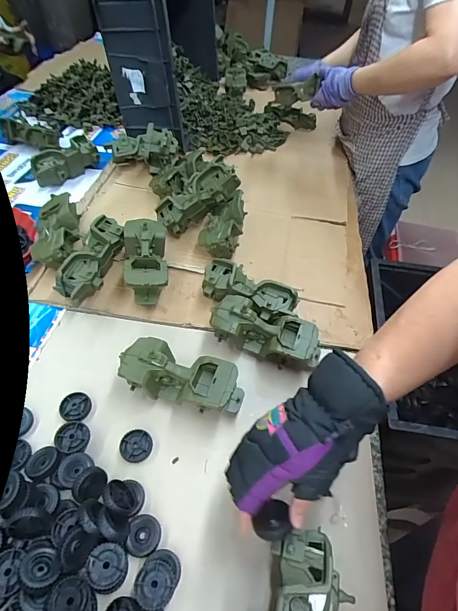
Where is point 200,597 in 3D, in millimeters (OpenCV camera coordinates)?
(-32, 334, 416)

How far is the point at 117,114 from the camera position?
3.881ft

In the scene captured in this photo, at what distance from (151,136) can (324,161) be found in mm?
547

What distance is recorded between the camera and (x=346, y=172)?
1056 millimetres

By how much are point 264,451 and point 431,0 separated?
876mm

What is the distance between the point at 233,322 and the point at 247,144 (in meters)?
0.704

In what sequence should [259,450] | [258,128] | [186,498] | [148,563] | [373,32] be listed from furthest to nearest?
1. [258,128]
2. [373,32]
3. [186,498]
4. [148,563]
5. [259,450]

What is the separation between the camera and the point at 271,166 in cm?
103.9

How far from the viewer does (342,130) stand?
105.9 cm

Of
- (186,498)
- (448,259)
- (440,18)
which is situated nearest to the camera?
(186,498)

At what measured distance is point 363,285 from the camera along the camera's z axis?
749 mm

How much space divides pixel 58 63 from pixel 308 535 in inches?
79.82

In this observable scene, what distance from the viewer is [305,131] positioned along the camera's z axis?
1213mm

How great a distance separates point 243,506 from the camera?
1.146ft

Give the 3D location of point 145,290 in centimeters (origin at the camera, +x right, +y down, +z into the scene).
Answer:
(-14.9, -2.7, 65.2)

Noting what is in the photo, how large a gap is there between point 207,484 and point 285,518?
0.475 ft

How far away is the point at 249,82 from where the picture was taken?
1401 mm

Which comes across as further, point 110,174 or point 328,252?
point 110,174

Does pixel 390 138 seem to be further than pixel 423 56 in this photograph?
Yes

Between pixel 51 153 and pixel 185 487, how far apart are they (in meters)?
0.847

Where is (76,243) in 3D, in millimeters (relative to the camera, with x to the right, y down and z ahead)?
(-308, -125, 733)

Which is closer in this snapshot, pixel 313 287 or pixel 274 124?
pixel 313 287

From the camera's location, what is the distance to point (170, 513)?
47.0 cm
